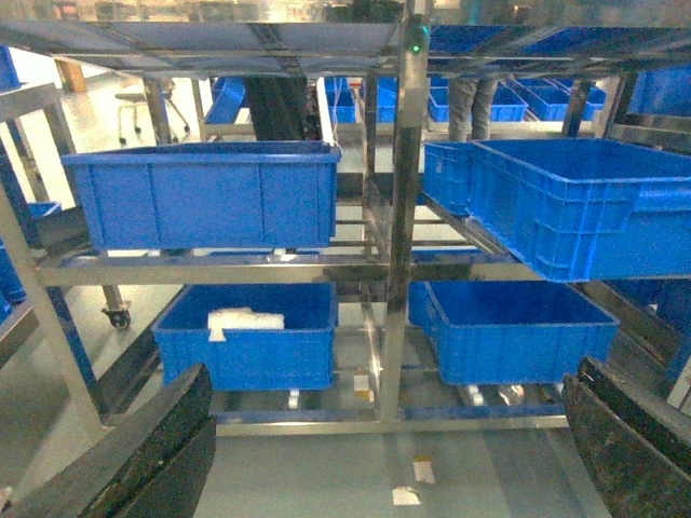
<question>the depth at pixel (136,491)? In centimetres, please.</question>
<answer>approx. 7.1 centimetres</answer>
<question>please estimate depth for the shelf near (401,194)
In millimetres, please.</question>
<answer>approx. 704 millimetres</answer>
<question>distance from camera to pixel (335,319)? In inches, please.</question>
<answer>approx. 42.3 inches</answer>
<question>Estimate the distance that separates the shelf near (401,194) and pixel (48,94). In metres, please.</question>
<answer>approx. 1.135 metres</answer>
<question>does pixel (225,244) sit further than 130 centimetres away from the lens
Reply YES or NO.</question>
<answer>NO</answer>
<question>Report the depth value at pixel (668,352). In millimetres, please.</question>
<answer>approx. 1150 millimetres</answer>
